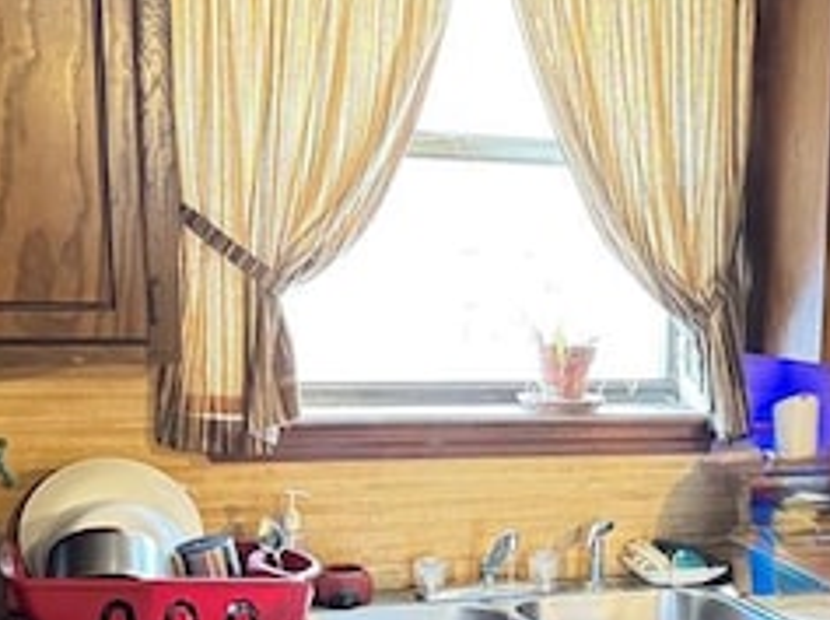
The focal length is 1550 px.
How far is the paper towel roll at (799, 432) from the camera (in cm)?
292.4
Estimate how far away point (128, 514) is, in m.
2.44
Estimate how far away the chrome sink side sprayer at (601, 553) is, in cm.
281.8
